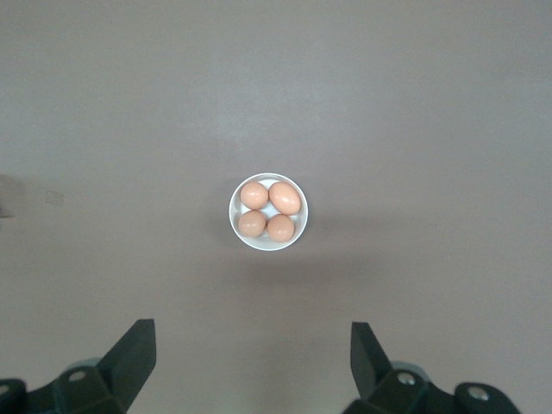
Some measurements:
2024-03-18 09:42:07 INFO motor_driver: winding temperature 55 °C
Q1. How far does the camera sit from the spot at pixel (172,271) in inches? Return JSON.
A1. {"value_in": 22.6}

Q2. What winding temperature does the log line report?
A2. The log line reports a winding temperature of 55 °C.

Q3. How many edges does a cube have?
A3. A cube has 12 edges.

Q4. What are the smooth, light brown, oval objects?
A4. They are eggs.

Q5. I want to know how far the spot at pixel (312,175) is from the spot at pixel (172,271). I need it in inches. Return JSON.
A5. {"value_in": 11.4}

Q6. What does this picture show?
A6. A white bowl holding four brown eggs sits on a plain grey surface, with two black gripper fingers in view at the bottom.

Q7. How much is the distance from the spot at pixel (522,65) to the round white bowl at pixel (238,226) in inches? Return JSON.
A7. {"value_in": 19.6}

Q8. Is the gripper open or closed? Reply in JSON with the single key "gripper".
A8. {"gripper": "open"}

